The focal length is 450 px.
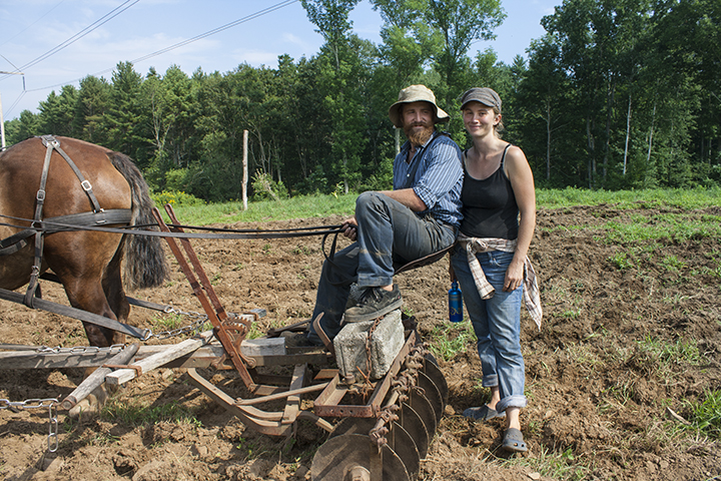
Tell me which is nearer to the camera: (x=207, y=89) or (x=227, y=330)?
(x=227, y=330)

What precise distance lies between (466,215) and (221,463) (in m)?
2.34

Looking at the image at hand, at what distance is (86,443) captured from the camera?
3264 millimetres

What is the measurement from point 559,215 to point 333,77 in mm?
29913

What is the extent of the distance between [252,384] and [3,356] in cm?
181

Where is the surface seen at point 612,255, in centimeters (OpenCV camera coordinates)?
(343, 20, 614)

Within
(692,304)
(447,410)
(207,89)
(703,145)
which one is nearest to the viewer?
(447,410)

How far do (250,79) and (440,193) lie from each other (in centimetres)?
4410

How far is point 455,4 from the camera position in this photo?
105ft

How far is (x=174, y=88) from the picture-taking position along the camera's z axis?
52.8 m

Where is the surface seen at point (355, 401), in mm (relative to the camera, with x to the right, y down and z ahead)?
(-30, 1067, 2996)

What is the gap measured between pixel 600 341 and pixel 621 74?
34830mm

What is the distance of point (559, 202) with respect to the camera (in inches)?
496

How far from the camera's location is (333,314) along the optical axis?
3.23 metres

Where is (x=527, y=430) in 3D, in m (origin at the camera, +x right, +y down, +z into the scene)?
(1.13, 1.29, 3.06)

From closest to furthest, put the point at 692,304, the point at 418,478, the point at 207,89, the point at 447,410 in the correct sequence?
the point at 418,478 < the point at 447,410 < the point at 692,304 < the point at 207,89

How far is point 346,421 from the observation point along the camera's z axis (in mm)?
2453

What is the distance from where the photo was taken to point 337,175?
38.4 meters

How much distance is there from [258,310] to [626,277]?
4.30 m

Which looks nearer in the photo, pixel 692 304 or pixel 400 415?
pixel 400 415

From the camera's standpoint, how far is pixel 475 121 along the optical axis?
283 cm

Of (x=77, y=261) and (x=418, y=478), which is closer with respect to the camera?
(x=418, y=478)

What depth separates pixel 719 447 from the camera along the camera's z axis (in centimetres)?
268
